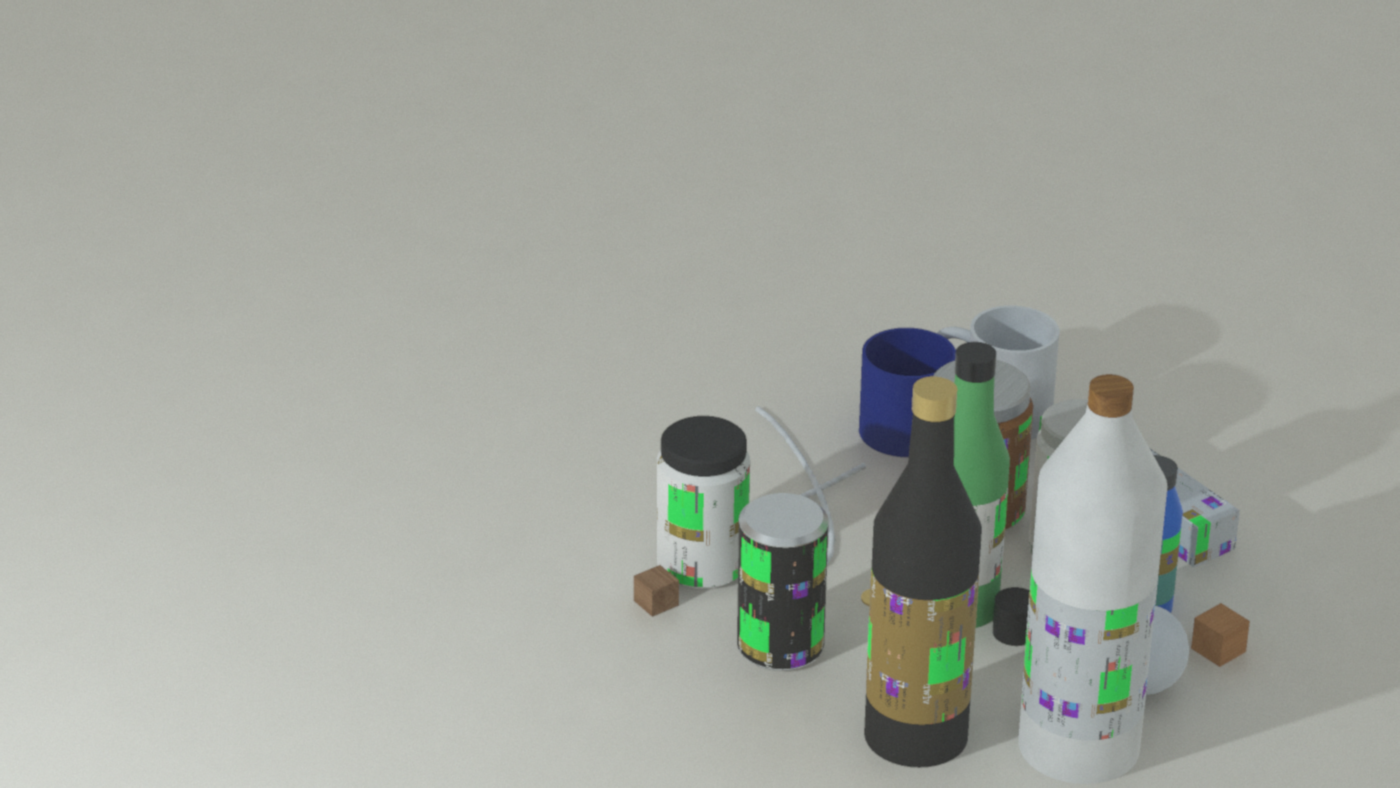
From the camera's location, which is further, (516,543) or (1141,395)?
(1141,395)

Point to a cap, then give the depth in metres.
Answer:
(1011, 616), 2.470 metres

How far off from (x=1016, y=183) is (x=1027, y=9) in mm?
366

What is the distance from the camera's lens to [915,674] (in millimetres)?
2318

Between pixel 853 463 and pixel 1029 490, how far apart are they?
14.6 centimetres

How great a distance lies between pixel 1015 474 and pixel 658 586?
0.987 ft

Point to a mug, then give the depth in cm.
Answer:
(895, 382), 265.8 cm

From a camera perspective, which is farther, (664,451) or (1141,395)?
(1141,395)

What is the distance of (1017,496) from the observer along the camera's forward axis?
2593 mm

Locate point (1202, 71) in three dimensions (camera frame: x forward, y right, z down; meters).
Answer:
(3.272, 0.501, -0.321)

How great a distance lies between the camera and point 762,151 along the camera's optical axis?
3.127 metres

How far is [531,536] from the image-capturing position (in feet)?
8.527

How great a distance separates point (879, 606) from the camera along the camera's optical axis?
2.307m

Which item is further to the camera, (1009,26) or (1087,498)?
(1009,26)

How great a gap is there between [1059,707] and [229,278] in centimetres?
96.2

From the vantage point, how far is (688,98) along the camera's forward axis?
10.551 feet

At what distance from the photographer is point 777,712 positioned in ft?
7.925

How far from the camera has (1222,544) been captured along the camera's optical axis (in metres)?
2.577

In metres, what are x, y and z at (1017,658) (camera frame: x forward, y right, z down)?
(2.472, 0.239, 0.199)
